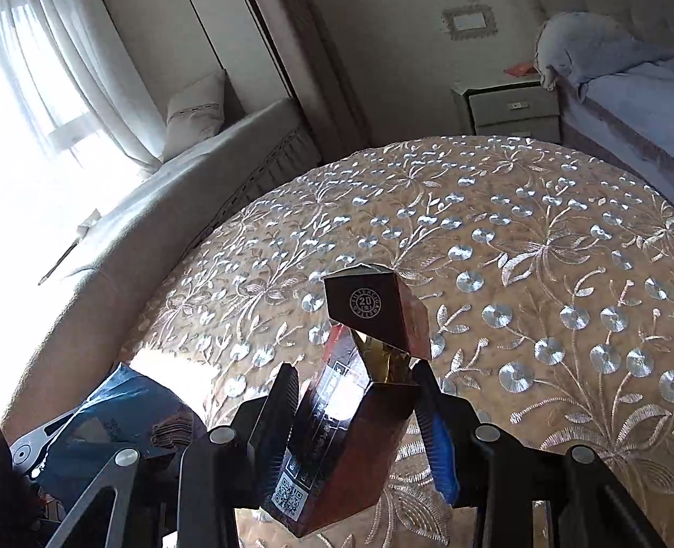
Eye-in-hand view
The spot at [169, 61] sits 127.0 cm from the camera.
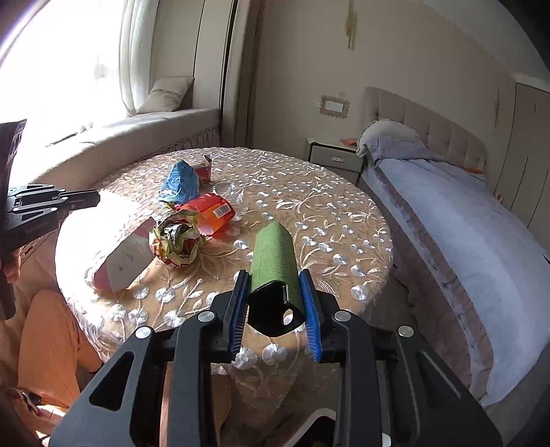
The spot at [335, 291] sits 25.0 cm from the camera.
